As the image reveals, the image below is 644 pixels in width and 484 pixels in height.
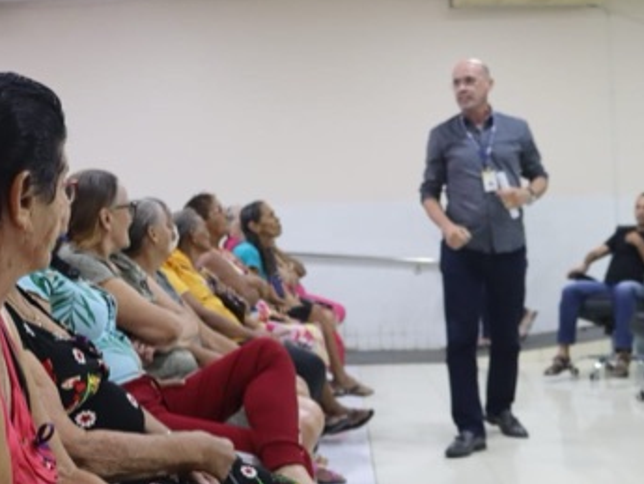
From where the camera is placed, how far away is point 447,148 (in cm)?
395

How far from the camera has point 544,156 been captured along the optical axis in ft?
25.1

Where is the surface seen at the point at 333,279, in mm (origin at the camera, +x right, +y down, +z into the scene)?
(89, 309, 7745)

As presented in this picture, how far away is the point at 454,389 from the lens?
3859 mm

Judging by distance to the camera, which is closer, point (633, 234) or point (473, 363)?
point (473, 363)

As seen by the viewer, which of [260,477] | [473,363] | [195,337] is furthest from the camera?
[473,363]

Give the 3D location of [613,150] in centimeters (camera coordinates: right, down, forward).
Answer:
(237, -75, 768)

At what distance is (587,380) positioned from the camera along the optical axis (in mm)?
5901

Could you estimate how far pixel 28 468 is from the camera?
3.88ft

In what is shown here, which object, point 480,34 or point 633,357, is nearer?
point 633,357

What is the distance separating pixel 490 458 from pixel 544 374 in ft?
8.24

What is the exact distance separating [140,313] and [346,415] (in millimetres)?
1765

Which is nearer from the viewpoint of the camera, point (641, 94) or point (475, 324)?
point (475, 324)

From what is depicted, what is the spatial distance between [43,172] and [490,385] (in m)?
3.15

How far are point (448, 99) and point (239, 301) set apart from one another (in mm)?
4033

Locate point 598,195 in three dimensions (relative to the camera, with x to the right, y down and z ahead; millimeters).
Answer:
(2245, -388, 7683)

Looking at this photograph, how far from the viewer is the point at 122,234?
2591 mm

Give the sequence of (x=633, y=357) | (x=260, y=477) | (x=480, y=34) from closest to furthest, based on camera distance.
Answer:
1. (x=260, y=477)
2. (x=633, y=357)
3. (x=480, y=34)

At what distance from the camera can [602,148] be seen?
7.67 metres

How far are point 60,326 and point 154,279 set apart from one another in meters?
1.26

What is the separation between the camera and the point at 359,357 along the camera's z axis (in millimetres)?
7305

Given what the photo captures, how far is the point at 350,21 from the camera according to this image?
25.2 ft

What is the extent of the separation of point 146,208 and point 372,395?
2748 millimetres
